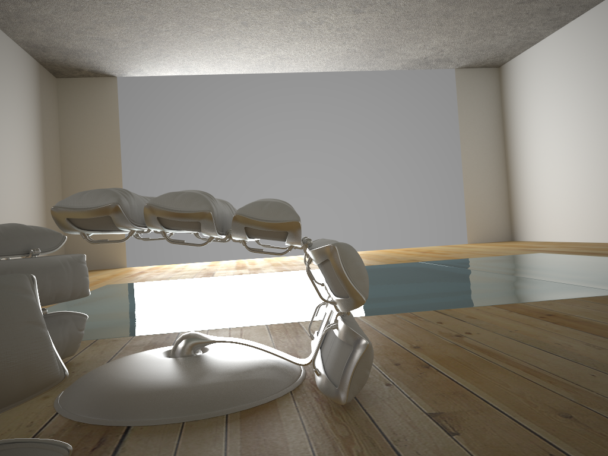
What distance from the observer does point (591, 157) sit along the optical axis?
222 inches

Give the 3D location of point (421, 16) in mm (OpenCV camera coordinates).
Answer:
(1209, -2014, 5427)

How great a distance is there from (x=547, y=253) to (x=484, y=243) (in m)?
2.77

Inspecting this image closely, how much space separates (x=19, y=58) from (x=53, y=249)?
4929 mm

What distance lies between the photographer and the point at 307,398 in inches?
40.5

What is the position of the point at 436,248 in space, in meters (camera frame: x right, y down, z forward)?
(1.65, 0.45, 6.57)

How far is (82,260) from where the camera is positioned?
147 cm

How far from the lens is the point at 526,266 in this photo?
11.3 feet

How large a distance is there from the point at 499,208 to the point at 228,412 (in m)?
7.00

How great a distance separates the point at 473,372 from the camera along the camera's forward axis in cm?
113

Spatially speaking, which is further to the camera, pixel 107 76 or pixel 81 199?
pixel 107 76

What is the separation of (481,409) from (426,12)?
5101 mm

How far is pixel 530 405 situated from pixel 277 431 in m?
0.44

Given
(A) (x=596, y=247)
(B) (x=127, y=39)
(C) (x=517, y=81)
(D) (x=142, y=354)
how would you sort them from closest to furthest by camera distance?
(D) (x=142, y=354)
(A) (x=596, y=247)
(B) (x=127, y=39)
(C) (x=517, y=81)

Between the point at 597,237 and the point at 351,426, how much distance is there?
5642mm

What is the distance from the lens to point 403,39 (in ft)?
19.9

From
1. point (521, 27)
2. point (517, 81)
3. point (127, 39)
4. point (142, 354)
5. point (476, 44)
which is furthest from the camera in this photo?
point (517, 81)

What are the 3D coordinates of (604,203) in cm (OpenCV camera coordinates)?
(313, -9, 548)

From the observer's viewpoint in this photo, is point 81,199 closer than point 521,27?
Yes

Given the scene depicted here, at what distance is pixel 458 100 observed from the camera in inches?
289

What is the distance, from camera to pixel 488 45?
6.45 m

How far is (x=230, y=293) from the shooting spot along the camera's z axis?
298 centimetres

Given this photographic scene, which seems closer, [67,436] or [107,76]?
[67,436]
